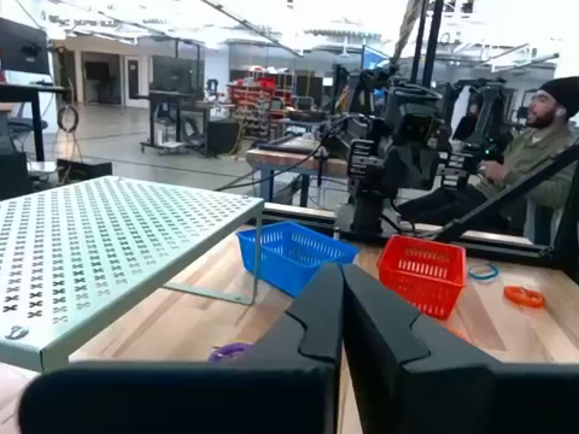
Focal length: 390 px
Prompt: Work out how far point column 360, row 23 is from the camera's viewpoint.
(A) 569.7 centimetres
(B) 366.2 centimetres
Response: B

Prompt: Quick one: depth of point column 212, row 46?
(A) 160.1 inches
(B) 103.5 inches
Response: A

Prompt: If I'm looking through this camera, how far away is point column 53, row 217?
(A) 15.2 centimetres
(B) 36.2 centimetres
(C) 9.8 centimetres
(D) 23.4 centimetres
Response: B

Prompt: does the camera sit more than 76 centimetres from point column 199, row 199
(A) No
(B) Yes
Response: A

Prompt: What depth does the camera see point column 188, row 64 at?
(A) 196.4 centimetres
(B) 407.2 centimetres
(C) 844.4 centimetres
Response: B

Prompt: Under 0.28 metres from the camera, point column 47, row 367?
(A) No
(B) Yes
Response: B

